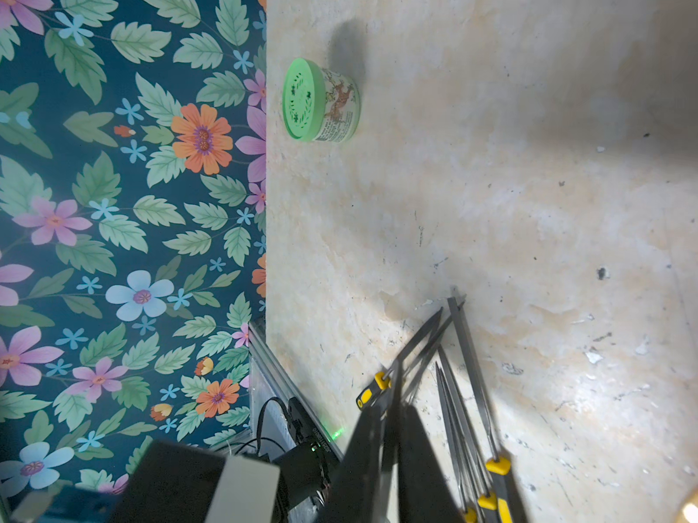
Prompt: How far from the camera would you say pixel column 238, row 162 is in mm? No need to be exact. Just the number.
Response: 566

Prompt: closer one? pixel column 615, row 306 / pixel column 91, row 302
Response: pixel column 615, row 306

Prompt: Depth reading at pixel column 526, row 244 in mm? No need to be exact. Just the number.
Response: 178

